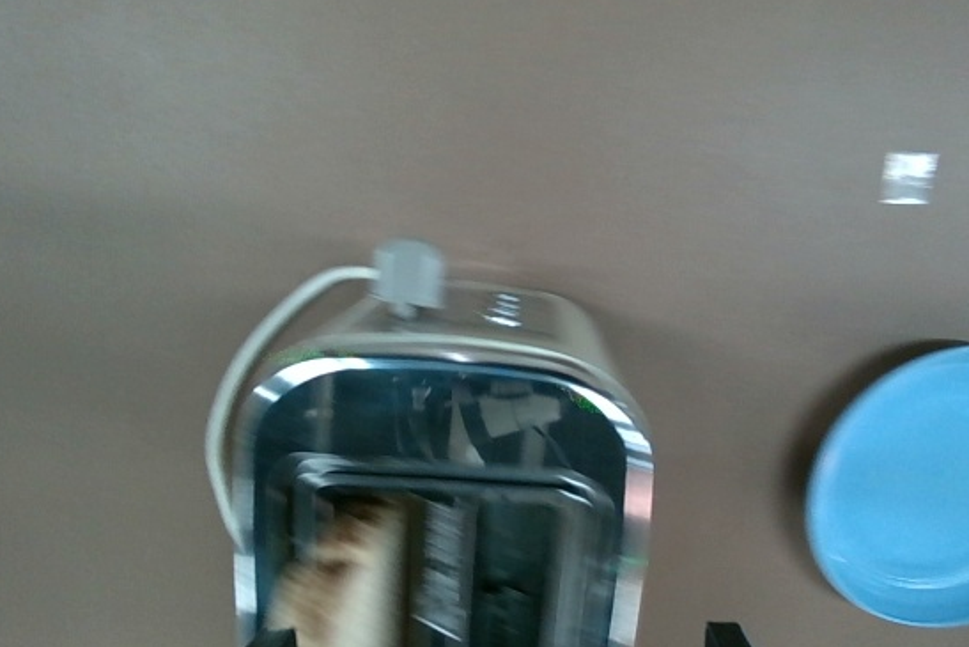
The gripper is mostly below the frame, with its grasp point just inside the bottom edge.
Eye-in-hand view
how far ahead along the gripper direction is the blue plate at pixel 959,490
[centimeters]
Estimated 28.9cm.

left/right distance from the fingertips to the blue plate at pixel 959,490
[centimeters]
28.3cm right, more or less.

